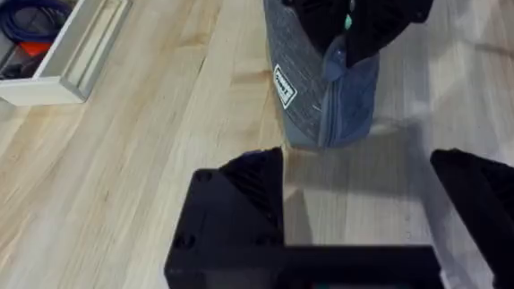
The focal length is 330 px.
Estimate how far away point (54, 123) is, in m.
0.397
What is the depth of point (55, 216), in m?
0.329
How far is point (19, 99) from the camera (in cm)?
41.4
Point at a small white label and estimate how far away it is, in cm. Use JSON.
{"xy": [285, 89], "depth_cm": 26.7}
